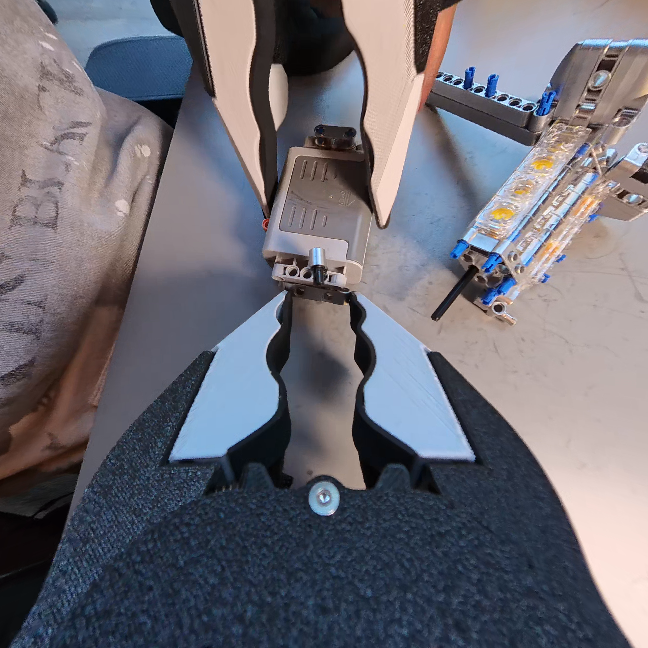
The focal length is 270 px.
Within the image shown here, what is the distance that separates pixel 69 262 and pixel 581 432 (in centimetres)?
29.5

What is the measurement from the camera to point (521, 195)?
0.12m

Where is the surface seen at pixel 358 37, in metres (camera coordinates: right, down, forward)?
(0.013, -0.106, 0.101)

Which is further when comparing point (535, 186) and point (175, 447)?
point (535, 186)

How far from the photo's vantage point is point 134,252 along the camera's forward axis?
0.19 m

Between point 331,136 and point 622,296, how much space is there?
18.7 cm

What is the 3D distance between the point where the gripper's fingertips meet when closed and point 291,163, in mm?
78

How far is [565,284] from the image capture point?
159 mm

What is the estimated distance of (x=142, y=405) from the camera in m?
0.17

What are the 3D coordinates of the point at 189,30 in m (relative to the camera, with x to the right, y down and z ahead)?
(-0.055, -0.121, 0.112)

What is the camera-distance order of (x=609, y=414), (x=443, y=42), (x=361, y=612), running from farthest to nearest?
1. (x=609, y=414)
2. (x=443, y=42)
3. (x=361, y=612)

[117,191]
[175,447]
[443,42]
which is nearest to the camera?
[175,447]

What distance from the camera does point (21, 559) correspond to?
231 millimetres

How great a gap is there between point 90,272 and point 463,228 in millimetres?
228

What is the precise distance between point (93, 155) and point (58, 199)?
38 mm

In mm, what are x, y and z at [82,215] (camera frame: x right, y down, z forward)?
(-141, -63, 159)

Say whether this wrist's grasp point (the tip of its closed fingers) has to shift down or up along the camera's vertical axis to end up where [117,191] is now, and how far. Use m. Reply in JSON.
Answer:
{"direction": "up", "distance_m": 0.068}

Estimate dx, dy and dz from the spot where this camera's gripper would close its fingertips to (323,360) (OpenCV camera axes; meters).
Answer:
(-0.001, 0.036, 0.009)

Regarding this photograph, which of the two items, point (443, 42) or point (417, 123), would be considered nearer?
point (443, 42)

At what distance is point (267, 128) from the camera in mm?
137

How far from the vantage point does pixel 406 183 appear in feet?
0.59

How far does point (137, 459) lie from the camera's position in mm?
62

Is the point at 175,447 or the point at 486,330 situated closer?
the point at 175,447

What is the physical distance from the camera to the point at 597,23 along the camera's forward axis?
0.19 m

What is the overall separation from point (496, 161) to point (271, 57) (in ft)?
0.48

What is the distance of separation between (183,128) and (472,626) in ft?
0.92

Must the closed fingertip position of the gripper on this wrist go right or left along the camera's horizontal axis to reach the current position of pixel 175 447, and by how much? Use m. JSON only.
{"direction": "left", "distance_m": 0.035}
